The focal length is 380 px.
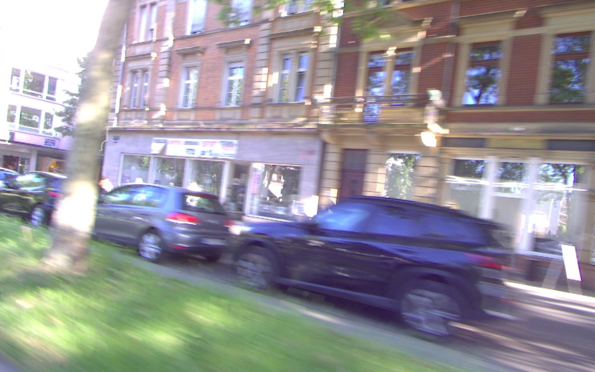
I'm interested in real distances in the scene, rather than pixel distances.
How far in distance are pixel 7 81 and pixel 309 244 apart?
3627 centimetres

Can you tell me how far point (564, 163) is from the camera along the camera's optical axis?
34.7 ft

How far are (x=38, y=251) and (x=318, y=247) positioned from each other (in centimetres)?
414

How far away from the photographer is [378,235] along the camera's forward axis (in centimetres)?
491

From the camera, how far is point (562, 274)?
33.3 feet

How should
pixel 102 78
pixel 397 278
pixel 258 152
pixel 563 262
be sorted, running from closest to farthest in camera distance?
pixel 397 278, pixel 102 78, pixel 563 262, pixel 258 152

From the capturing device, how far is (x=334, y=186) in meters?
14.6

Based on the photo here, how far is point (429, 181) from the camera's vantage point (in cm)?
1245

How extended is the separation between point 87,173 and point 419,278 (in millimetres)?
4596

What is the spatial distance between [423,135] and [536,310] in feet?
20.8

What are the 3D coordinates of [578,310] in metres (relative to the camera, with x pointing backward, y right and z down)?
(-7.28, 5.75, 2.44)

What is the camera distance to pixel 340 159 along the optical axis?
48.2 ft

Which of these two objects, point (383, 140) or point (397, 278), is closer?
point (397, 278)

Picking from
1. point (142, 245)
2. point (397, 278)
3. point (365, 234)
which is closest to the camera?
point (397, 278)

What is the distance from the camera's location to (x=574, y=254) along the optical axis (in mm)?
10192

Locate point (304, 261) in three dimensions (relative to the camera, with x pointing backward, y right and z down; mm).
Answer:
(-5403, 114, 1028)

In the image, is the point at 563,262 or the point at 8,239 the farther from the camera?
the point at 563,262

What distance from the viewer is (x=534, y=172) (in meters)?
10.9

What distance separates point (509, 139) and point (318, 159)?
6.74 metres

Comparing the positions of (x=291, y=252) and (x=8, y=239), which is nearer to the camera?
(x=291, y=252)

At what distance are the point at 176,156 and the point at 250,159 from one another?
193 inches

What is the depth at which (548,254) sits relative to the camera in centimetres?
1056

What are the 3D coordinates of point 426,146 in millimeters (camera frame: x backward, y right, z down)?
(-12601, 4324, -1250)
